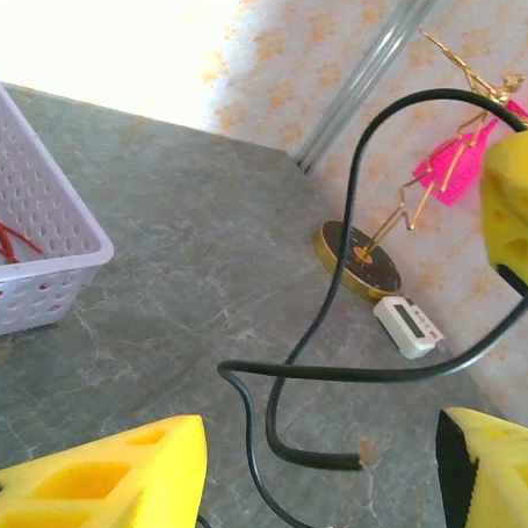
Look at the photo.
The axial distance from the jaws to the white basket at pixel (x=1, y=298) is 0.16 m.
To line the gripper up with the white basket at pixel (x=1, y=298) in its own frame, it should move 0.19 m to the left and 0.06 m down.
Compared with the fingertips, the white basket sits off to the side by 0.19 m to the left.
